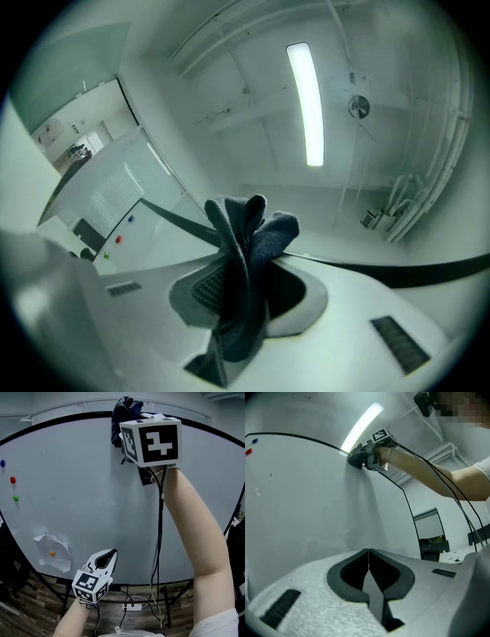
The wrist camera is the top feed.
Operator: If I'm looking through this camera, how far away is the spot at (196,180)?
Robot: 202.8 cm.
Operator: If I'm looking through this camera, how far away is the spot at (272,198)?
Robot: 266.6 cm.
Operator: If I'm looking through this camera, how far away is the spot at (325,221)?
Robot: 188.7 cm.
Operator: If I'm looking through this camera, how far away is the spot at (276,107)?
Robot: 145.9 cm.
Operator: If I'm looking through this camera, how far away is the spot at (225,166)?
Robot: 259.4 cm.
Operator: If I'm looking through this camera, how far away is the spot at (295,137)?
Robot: 175.4 cm.
